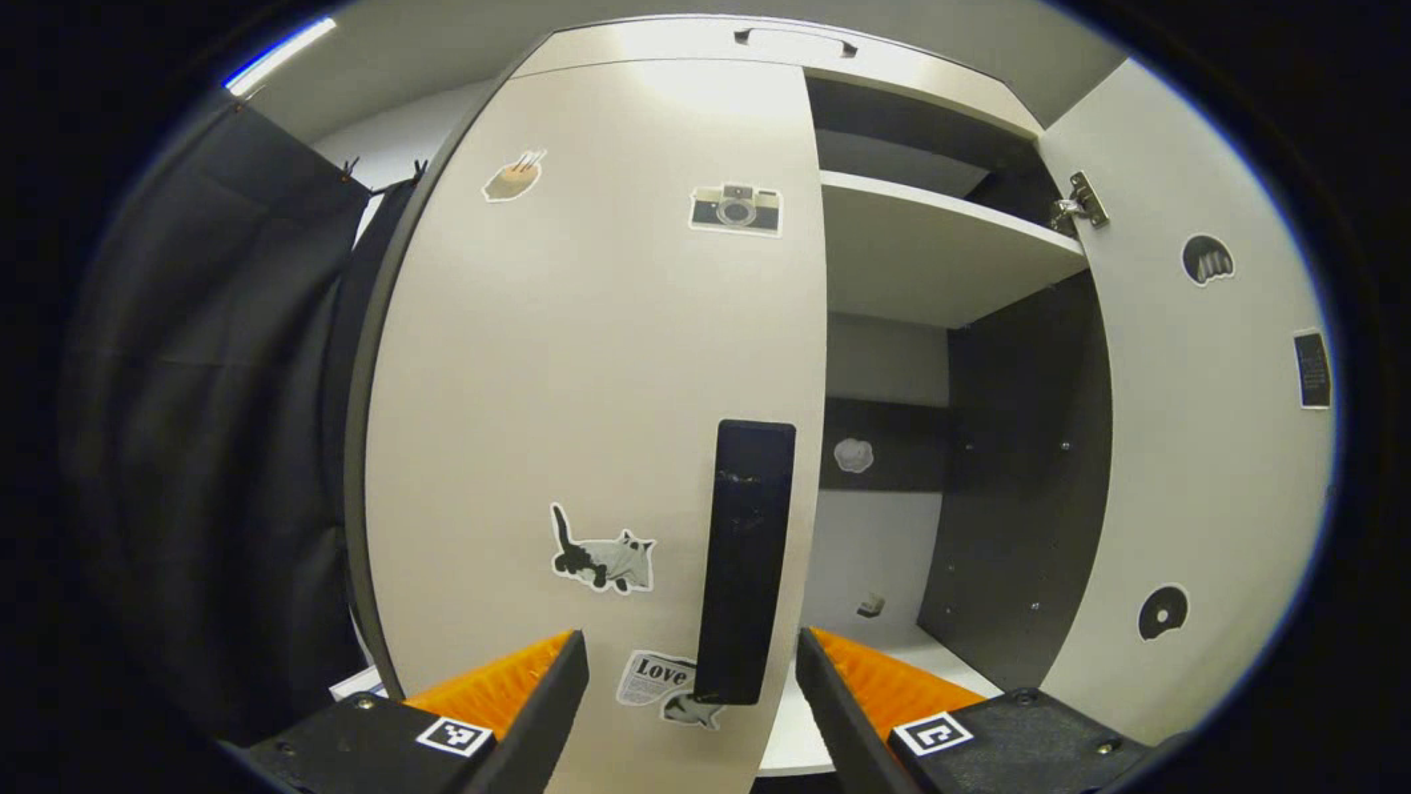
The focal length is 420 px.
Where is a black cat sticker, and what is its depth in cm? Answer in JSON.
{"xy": [599, 562], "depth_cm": 19.5}
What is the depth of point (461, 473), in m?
0.199
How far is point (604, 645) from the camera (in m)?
0.192
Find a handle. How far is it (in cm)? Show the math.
Position in the image: (754, 442)
Edges: (706, 559), (781, 566)
Apparent span = √((781 − 706)² + (566 − 559)²) = 75 px
Real span ≈ 3.0 cm
Depth = focal length × real span ÷ apparent span = 420 × 3.0 ÷ 75 = 16.8 cm
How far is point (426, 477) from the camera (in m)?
0.199
